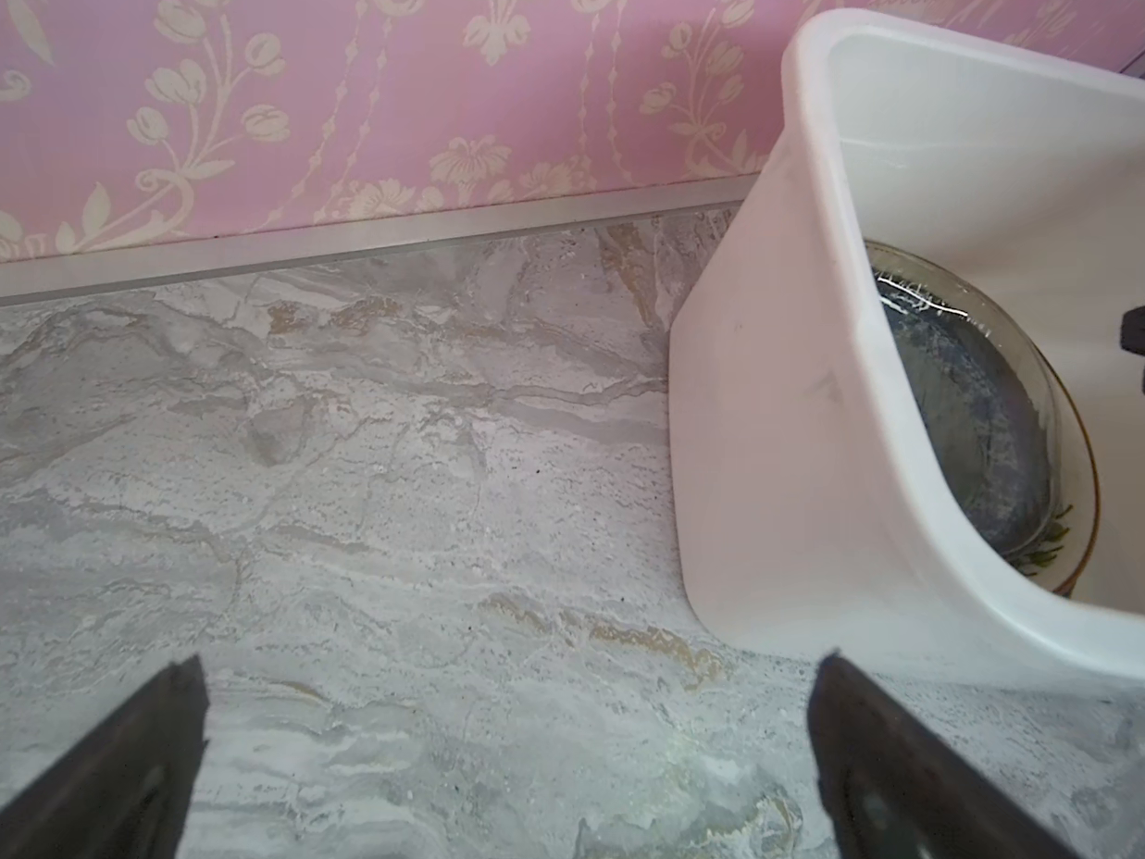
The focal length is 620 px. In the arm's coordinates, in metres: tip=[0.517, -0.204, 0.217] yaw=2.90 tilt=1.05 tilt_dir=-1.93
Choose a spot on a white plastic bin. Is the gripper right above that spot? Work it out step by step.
White plastic bin: at (1090, 191)
Spot straight below the gripper: (411, 736)
Error right in the image ≈ 0.307 m
Error up in the image ≈ 0.214 m
Image right, in the arm's axes = (cos(yaw), sin(yaw)) = (cos(2.90), sin(2.90)) = (-0.971, 0.239)
Image up, in the arm's axes = (-sin(yaw), cos(yaw)) = (-0.239, -0.971)
Move = error right · image right + error up · image up = 0.307 · (-0.971, 0.239) + 0.214 · (-0.239, -0.971) = (-0.349, -0.134) m
Goal = tip + move = (0.517, -0.204) + (-0.349, -0.134) = (0.168, -0.338) m
Length of the move = √((-0.349)² + (-0.134)²) = 0.374 m
Lined up (within 0.02 m)? 0.374 ≥ 0.02, so no
